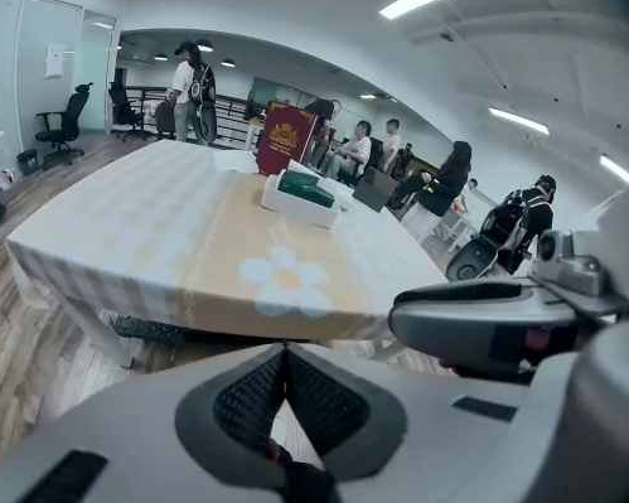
Can you tell if the surface at (322,382) is closer to the camera than the surface at (226,151)? True or false?
true
When you look at this picture and think about how far things are from the camera, which would you say is nearer, the surface at (357,149) or the surface at (330,363)?
It looks like the surface at (330,363) is nearer.
which one closer to camera, the surface at (245,238) or the surface at (375,129)?
The surface at (245,238), by the look of it.
Compute the depth of the surface at (390,107) in camera coordinates. (in millimetres) Roughly is fine.
Around 3923 millimeters.
